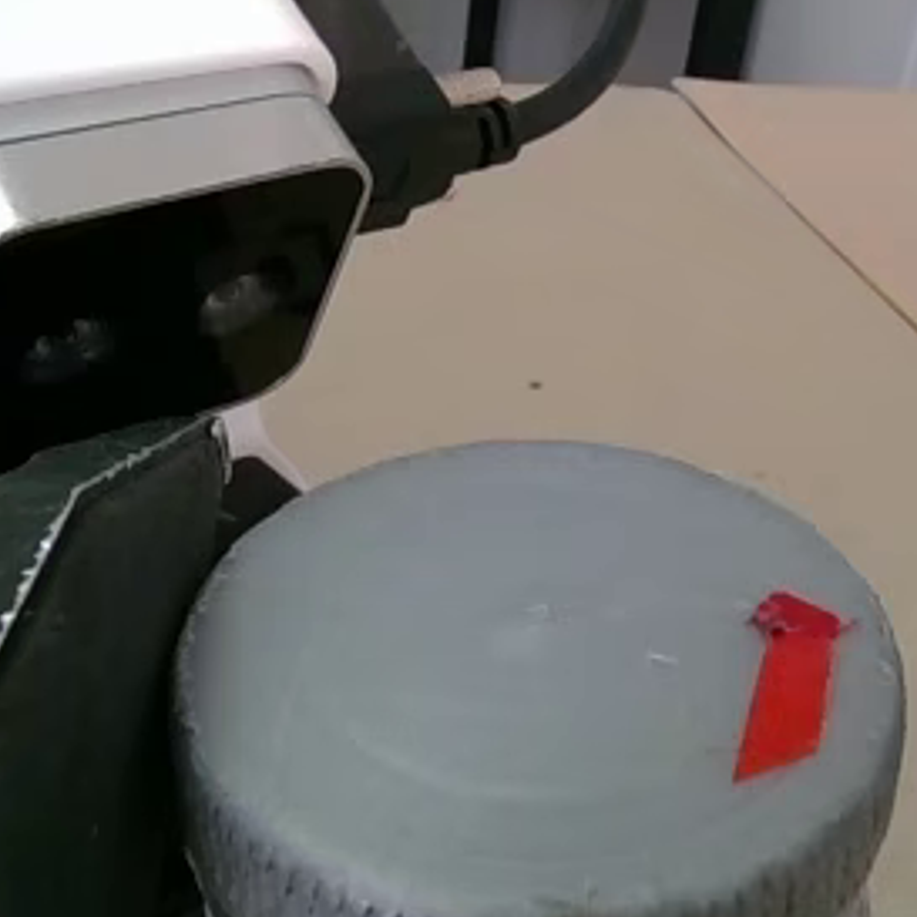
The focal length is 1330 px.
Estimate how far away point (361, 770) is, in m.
0.072
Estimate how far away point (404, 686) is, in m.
0.077
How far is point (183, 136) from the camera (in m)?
0.120
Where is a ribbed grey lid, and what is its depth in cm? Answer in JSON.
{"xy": [542, 717], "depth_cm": 7.5}
